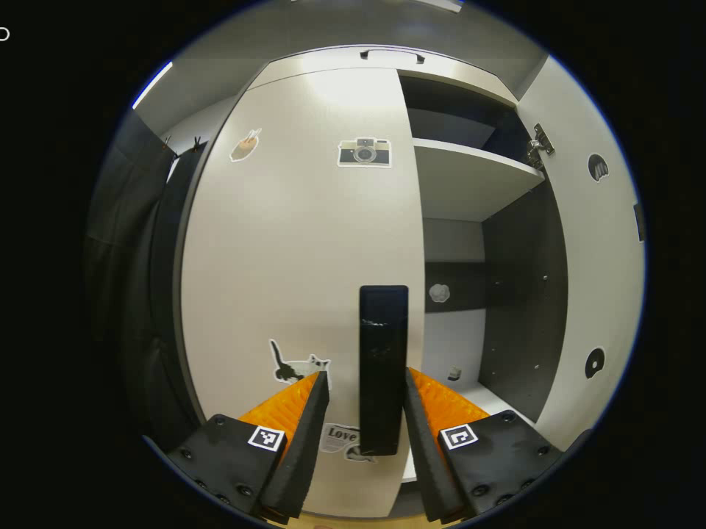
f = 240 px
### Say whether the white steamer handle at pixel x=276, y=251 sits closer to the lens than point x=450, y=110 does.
not in the image

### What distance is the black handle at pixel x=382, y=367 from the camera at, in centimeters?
12.6

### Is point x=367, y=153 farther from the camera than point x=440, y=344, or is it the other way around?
point x=440, y=344

